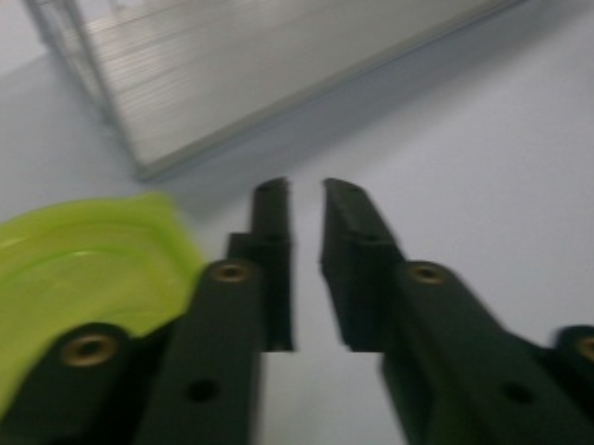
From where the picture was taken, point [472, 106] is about 10.7 in away.
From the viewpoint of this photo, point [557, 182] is 9.5 in away.
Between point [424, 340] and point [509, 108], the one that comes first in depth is point [424, 340].
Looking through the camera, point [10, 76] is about 10.6 in away.
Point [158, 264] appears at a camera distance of 7.4 in.
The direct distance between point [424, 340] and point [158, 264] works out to 6.0 in.
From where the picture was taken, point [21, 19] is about 12.1 in away.
